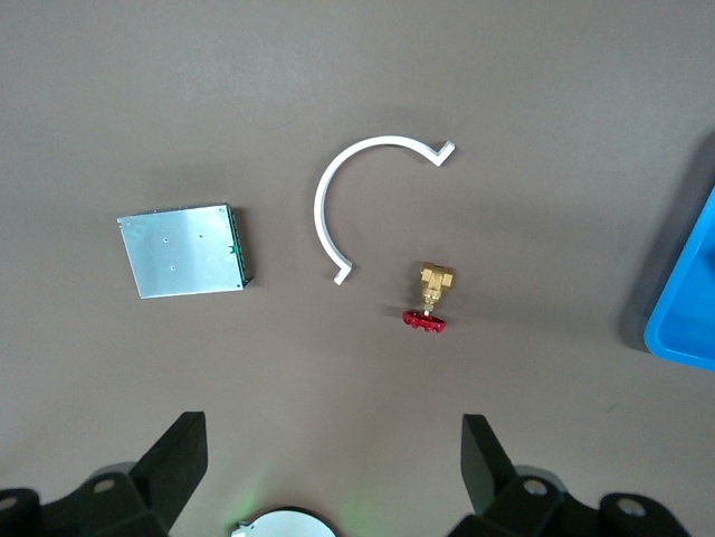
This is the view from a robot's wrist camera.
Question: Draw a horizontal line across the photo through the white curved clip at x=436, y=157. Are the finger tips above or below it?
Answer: Below

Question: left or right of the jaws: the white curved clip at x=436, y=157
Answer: Right

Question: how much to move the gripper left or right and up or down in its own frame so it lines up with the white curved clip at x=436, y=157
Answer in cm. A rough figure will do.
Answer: Right by 9 cm, up by 16 cm

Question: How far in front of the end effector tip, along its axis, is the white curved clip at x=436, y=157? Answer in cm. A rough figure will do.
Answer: 30 cm

